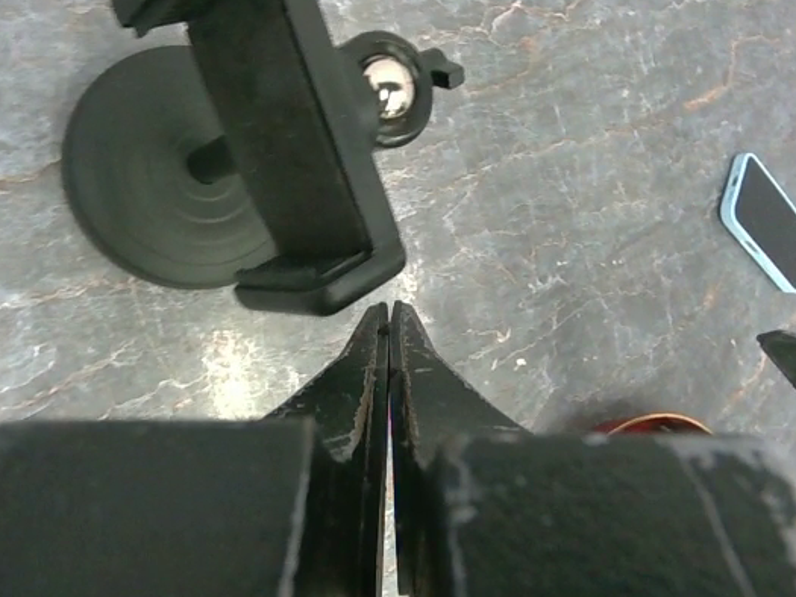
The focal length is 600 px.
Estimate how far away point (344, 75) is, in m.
0.112
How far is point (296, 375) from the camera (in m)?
0.309
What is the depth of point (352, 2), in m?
0.330
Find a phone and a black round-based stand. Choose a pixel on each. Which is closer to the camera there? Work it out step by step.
Phone: at (757, 211), depth ≈ 54.6 cm
Black round-based stand: at (153, 191), depth ≈ 25.5 cm
Depths: 25.5 < 54.6
Closer to the camera: black round-based stand
